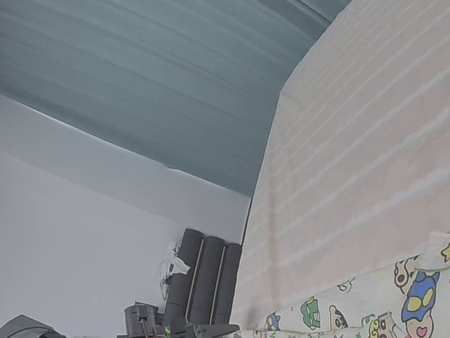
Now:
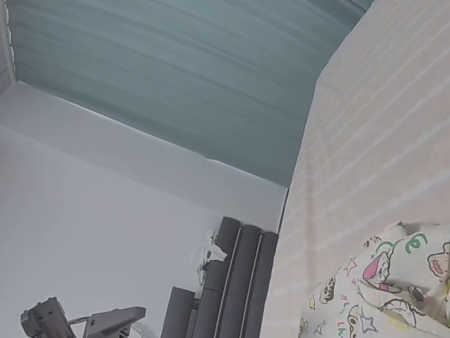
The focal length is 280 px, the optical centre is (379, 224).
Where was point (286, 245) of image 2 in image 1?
[249, 260]
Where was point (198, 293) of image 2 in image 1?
[161, 307]
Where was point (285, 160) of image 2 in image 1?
[246, 169]
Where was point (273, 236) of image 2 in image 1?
[236, 248]
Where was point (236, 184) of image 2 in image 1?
[199, 194]
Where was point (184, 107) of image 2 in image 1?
[146, 116]
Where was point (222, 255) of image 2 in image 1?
[185, 268]
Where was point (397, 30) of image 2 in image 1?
[359, 46]
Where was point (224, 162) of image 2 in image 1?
[186, 172]
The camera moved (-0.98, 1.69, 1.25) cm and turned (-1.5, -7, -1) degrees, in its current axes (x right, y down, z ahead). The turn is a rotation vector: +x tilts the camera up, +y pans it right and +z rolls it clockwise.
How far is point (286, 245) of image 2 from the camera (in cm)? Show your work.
In image 1: (249, 260)
Lens distortion: too large to triangulate
Estimated depth ≈ 74.3 cm
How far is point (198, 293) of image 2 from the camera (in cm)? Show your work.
In image 1: (161, 307)
Lens distortion: too large to triangulate
Estimated depth ≈ 185.2 cm
